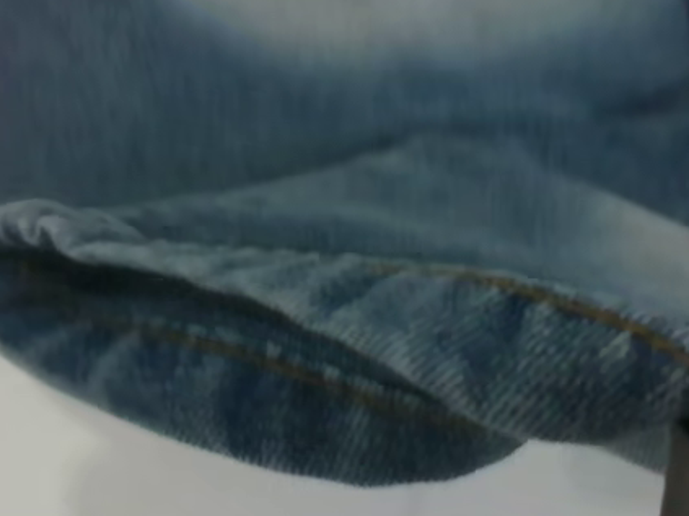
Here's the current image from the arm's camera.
distance camera to the spot at x=67, y=25 = 30.3 centimeters
the spot at x=261, y=503 range from camera = 29.0 centimeters
lens-to-spot at x=62, y=95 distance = 30.0 centimeters
camera-to-spot at x=427, y=511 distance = 30.0 centimeters
the spot at x=10, y=393 range from camera = 27.7 centimeters
the spot at x=31, y=404 camera range = 27.7 centimeters
viewer distance to the spot at x=152, y=490 = 27.8 centimeters
